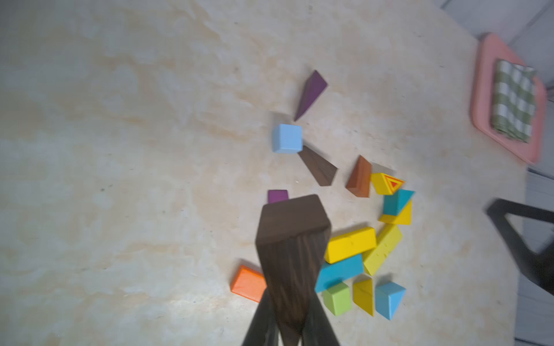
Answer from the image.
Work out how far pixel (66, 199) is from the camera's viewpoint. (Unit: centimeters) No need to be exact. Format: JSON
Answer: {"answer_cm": 19}
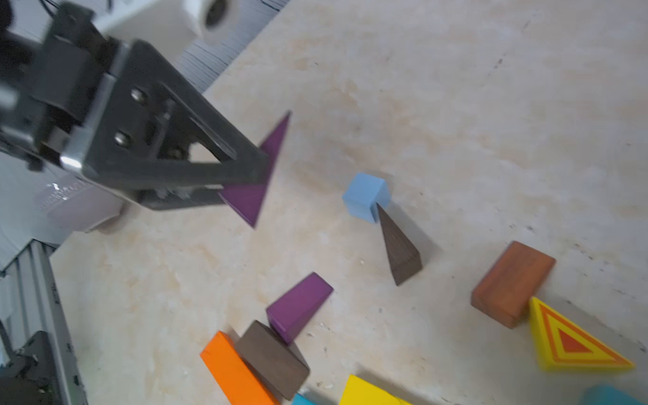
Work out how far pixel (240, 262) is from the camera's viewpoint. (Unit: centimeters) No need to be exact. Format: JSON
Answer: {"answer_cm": 34}
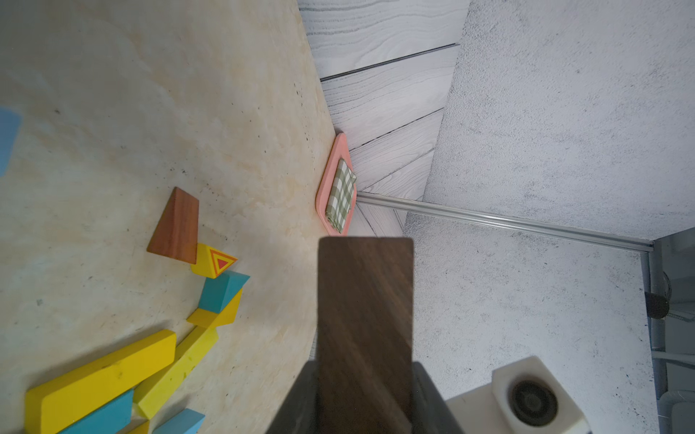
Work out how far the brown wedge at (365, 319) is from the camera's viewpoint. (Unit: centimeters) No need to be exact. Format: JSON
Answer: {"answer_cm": 8}
